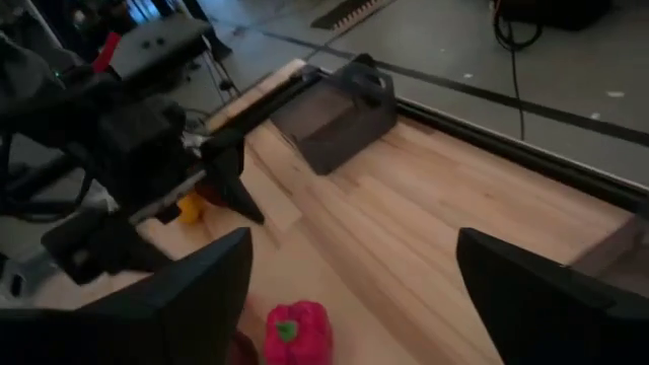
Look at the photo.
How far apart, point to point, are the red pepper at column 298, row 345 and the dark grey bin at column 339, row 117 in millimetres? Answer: 442mm.
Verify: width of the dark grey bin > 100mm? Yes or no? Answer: Yes.
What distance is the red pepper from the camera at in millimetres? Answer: 308mm.
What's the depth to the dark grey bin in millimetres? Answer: 644mm.
